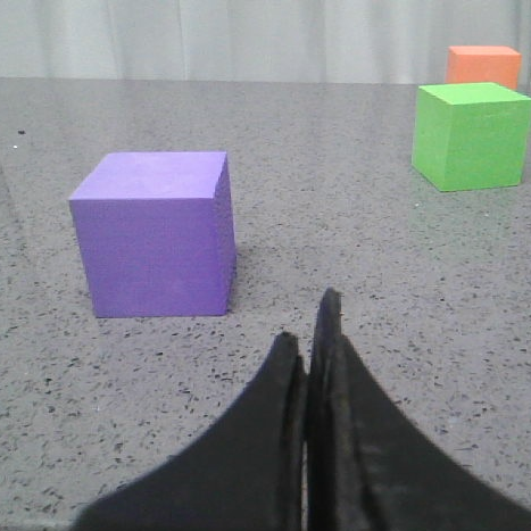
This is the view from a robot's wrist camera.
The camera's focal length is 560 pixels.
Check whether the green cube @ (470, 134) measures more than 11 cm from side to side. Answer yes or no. No.
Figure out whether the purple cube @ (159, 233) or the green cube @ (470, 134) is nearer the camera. The purple cube.
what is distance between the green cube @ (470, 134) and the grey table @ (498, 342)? About 18.2 cm.
